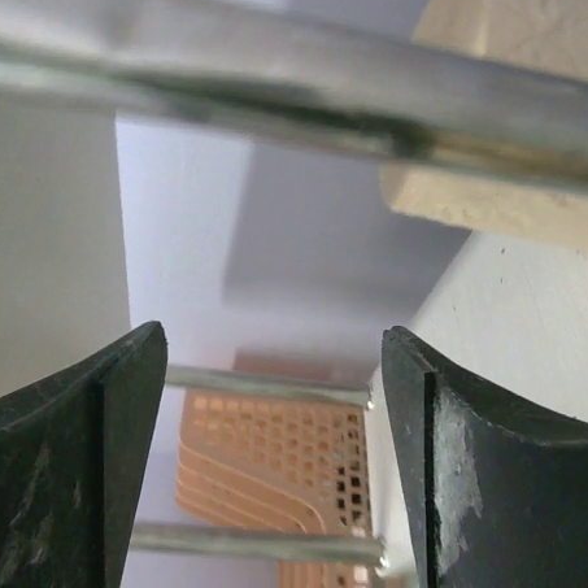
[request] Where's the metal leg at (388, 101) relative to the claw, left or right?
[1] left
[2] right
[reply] 2
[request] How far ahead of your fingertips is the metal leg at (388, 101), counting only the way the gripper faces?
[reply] 0.3 in
